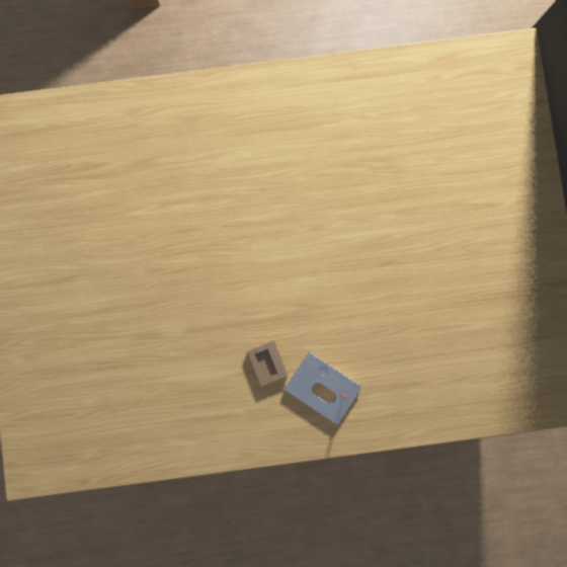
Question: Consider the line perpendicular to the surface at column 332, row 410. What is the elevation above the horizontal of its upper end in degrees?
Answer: 90°

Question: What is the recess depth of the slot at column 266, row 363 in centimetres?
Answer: 1.2 centimetres

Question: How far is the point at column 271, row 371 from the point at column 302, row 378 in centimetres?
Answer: 6.3 centimetres

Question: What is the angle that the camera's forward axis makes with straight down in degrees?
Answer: 3°

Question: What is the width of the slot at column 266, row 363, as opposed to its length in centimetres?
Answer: 2.9 centimetres

